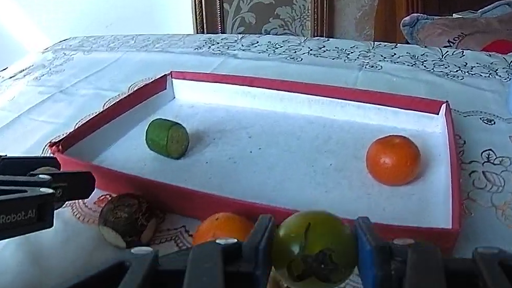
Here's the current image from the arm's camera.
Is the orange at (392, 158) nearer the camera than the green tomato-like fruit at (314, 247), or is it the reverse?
green tomato-like fruit
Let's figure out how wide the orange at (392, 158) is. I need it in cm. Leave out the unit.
4.2
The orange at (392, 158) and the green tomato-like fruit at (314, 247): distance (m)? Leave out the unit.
0.178
